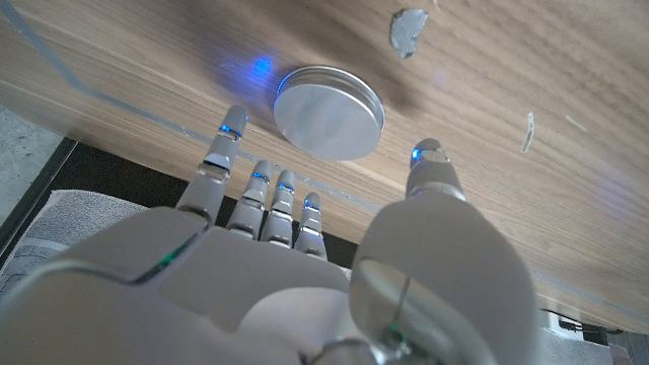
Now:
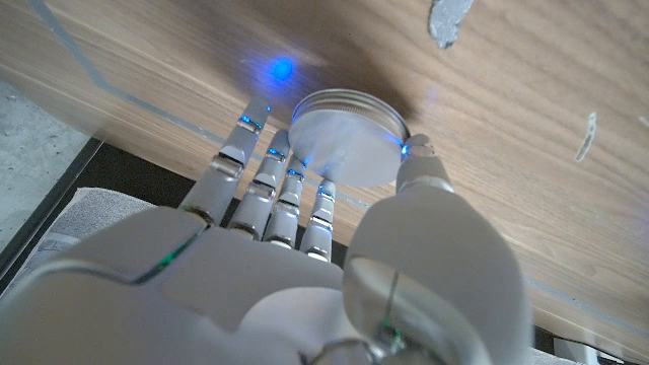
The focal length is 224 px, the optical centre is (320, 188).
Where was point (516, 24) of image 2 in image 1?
[462, 39]
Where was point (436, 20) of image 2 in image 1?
[396, 34]
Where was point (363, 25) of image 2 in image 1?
[333, 36]
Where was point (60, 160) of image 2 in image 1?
[31, 162]
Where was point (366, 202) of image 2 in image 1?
[347, 193]
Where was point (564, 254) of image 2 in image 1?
[522, 233]
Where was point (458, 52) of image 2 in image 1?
[417, 61]
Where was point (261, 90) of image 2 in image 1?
[241, 92]
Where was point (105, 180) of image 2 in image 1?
[83, 181]
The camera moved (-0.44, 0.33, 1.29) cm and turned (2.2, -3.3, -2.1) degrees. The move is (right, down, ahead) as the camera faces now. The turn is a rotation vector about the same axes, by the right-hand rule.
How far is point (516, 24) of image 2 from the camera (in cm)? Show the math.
Same point in image 1: (462, 39)
Lens distortion: small, but non-square pixels can throw off triangulation
Depth: about 9.2 cm
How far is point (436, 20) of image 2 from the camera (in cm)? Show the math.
Same point in image 1: (396, 34)
Lens distortion: small, but non-square pixels can throw off triangulation
Depth: about 9.9 cm
